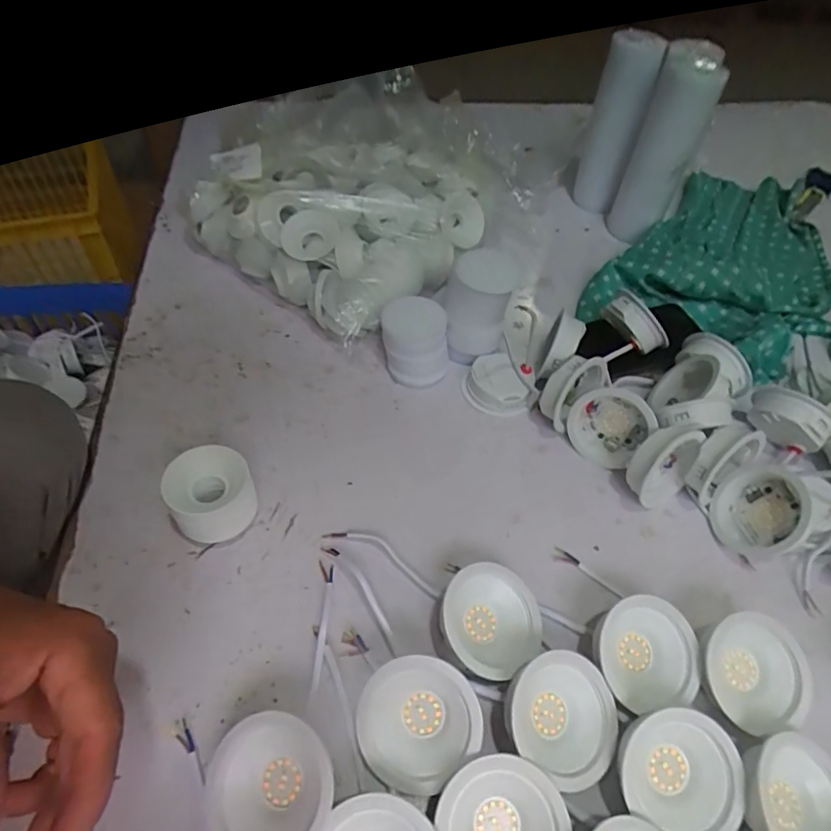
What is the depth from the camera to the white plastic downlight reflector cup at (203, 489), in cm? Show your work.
Edge pixels: (208, 445), (208, 545)
Actual span across the line of sight ≈ 7.4 cm
Span in the image = 545 - 445 = 100 px
Focal length ≈ 530 px
Distance from the camera = focal length * actual span / span in the image = 530 * 7.4 / 100 = 39.2 cm
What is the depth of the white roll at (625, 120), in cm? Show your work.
Edge pixels: (643, 30), (590, 212)
Actual span across the line of sight ≈ 23.7 cm
Span in the image = sqrt((643 - 590)^2 + (212 - 30)^2) = 190 px
Distance from the camera = focal length * actual span / span in the image = 530 * 23.7 / 190 = 66.1 cm
